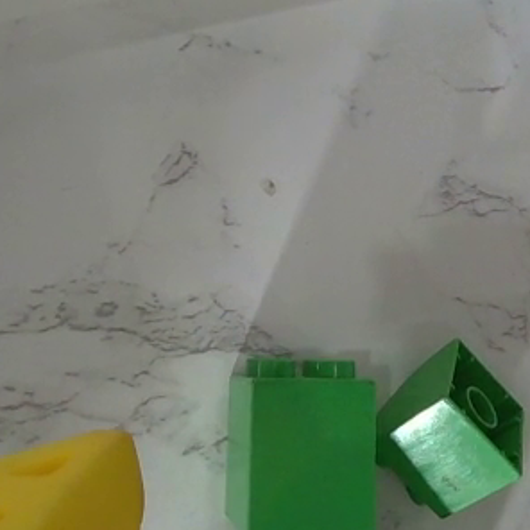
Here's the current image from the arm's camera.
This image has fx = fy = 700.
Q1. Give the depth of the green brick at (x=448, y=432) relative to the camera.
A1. 185 mm

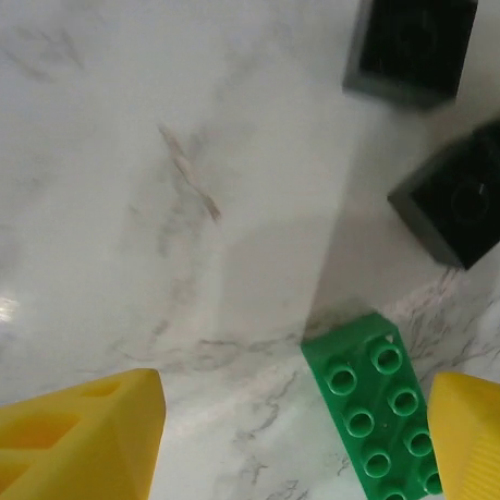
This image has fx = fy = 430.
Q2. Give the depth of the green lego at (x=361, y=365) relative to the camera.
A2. 137 mm

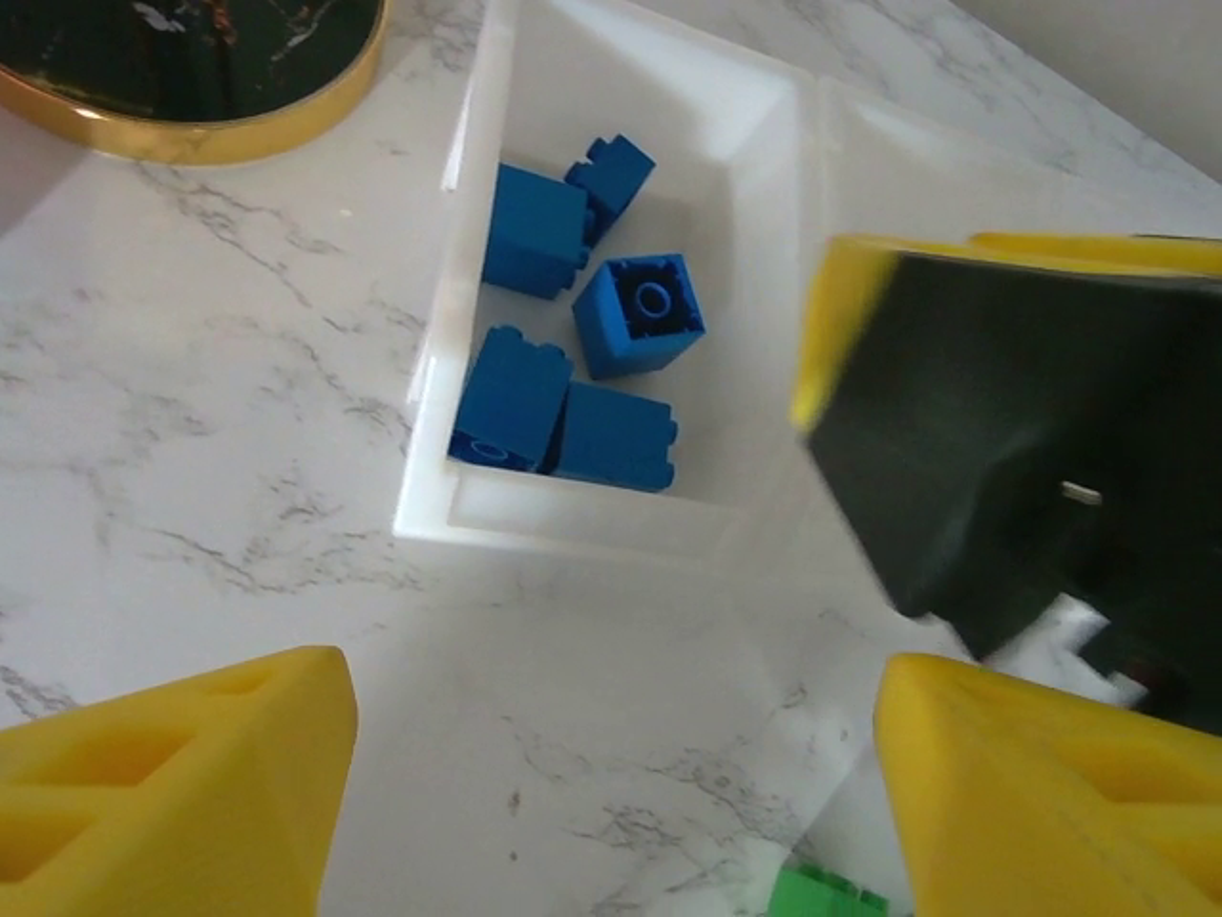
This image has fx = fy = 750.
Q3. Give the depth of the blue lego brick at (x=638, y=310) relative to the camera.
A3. 263 mm

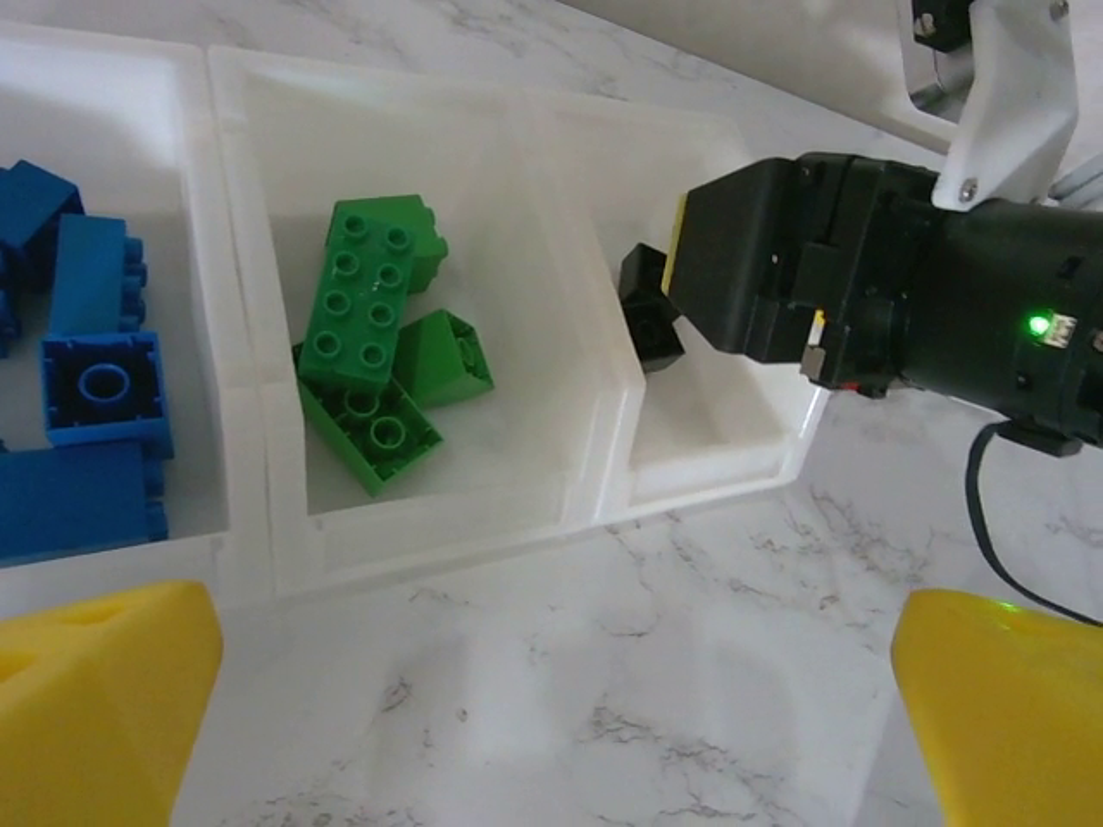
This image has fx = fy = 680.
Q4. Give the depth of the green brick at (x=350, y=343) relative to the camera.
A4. 242 mm

